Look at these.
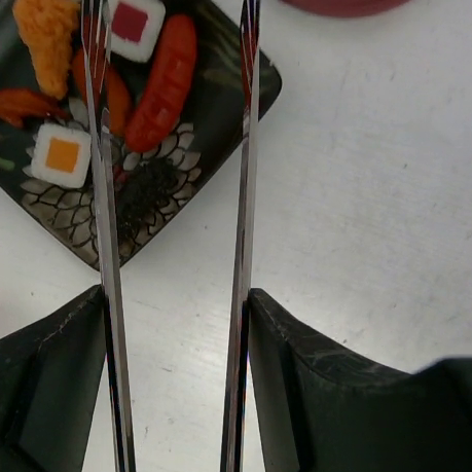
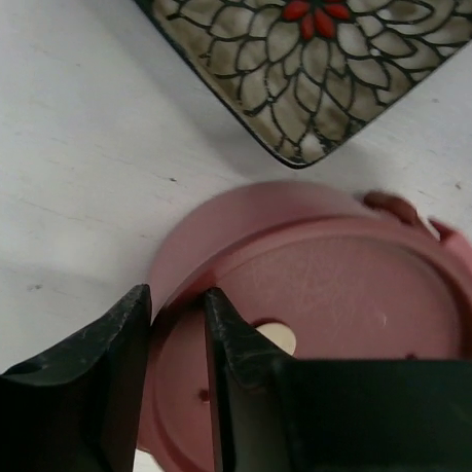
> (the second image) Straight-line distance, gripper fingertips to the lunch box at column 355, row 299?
6.9 centimetres
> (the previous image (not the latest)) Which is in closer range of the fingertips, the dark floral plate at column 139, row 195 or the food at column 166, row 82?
the dark floral plate
